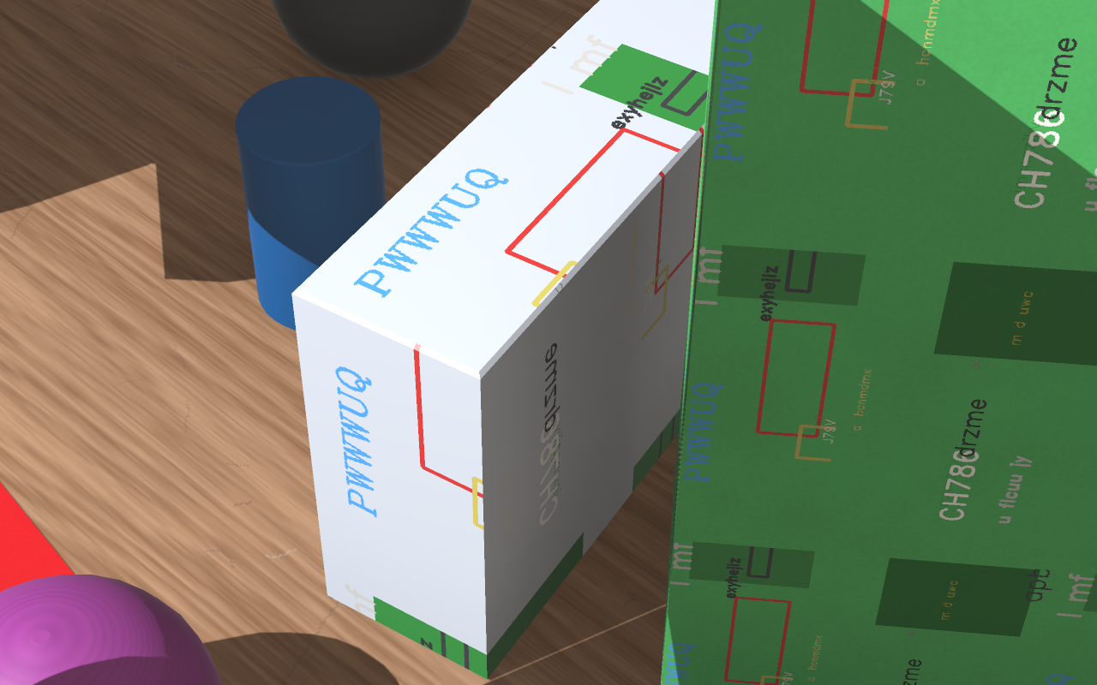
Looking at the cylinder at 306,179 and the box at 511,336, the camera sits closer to the box.
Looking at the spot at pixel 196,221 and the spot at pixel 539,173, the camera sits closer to the spot at pixel 539,173.
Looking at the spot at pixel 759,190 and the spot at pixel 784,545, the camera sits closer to the spot at pixel 759,190.
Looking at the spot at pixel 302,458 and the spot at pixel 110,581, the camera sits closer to the spot at pixel 110,581.
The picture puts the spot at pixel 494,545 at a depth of 36.1 cm.
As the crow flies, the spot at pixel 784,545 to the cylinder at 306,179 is 14.7 cm.
